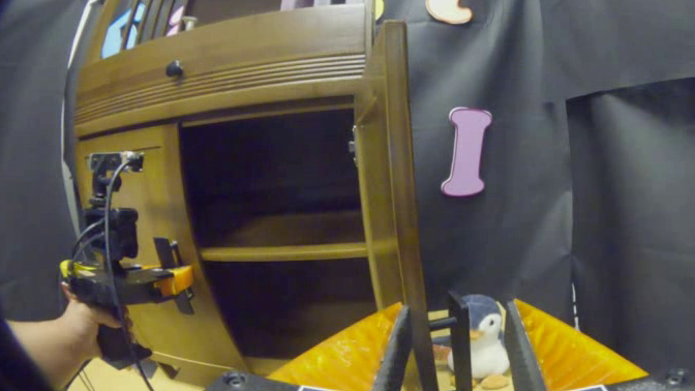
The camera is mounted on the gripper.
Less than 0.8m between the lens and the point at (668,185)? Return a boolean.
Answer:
True
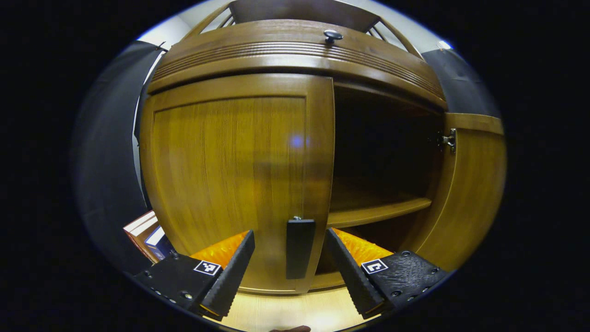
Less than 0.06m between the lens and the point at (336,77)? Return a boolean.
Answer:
False
